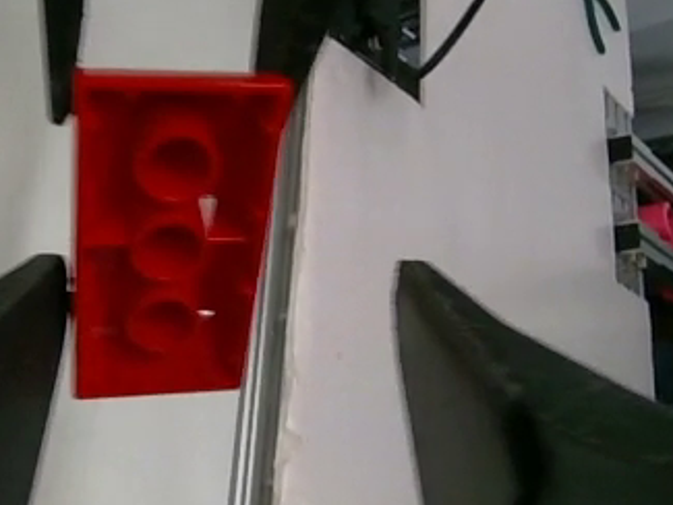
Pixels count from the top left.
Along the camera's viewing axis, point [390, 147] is 60 cm out.
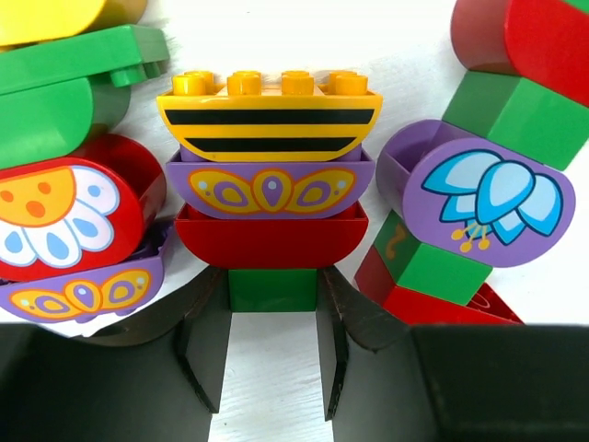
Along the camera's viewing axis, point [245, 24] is 12 cm out.
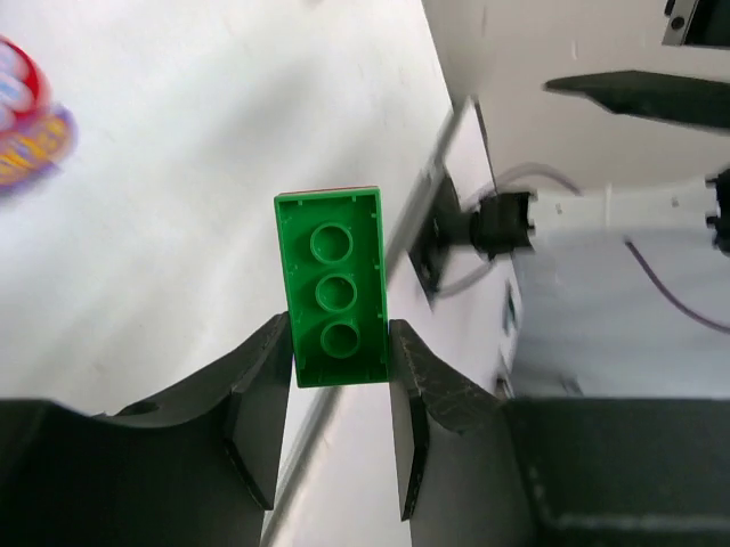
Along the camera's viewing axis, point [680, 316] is 111 cm out.
